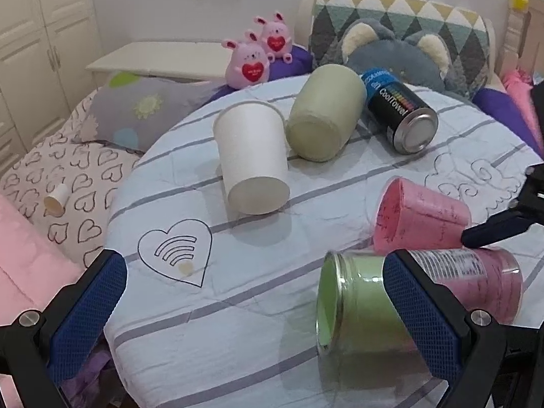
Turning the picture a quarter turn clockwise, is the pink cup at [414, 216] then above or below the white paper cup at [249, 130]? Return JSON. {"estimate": "below"}
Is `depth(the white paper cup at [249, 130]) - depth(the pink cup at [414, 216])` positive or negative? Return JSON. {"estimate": "positive"}
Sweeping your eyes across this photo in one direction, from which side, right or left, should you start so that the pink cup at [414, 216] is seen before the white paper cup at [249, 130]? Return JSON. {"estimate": "right"}
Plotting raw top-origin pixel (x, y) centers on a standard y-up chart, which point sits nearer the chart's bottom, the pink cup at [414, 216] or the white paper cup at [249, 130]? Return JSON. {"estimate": "the white paper cup"}
